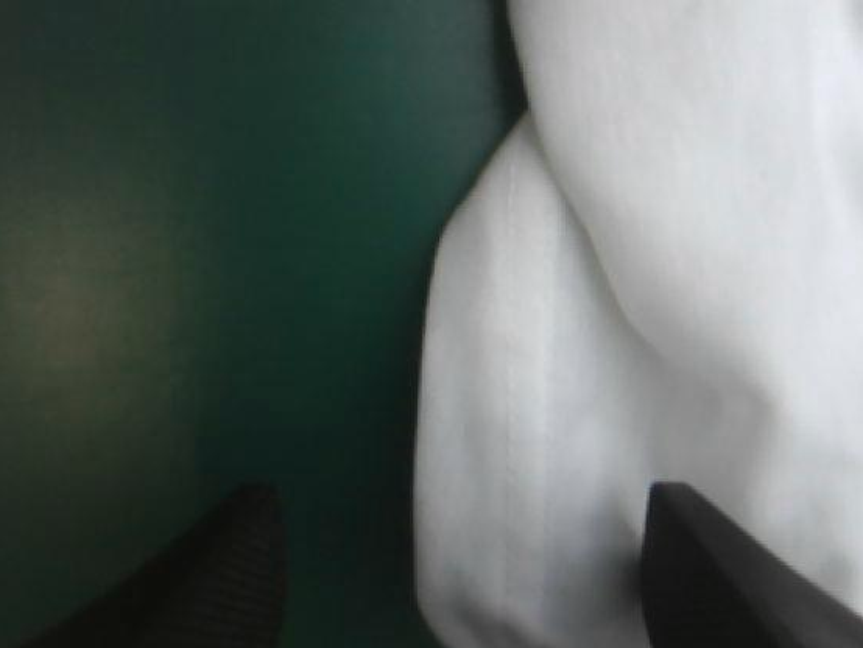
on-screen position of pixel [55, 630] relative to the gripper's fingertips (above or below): Below.
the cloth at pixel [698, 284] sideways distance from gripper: Right: 4 cm.
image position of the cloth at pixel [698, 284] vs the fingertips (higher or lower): Higher.
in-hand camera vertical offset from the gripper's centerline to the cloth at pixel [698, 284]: Up: 4 cm.
